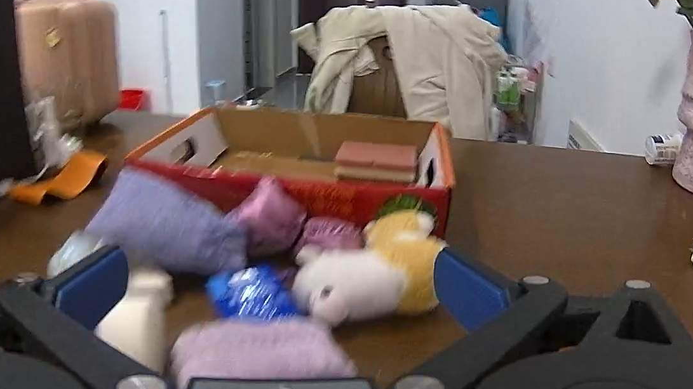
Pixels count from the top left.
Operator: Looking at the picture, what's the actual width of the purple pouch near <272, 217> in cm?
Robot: 5.4 cm.
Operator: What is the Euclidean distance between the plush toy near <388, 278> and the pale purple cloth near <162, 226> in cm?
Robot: 18.1 cm.
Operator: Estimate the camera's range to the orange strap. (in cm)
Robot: 57.9 cm.
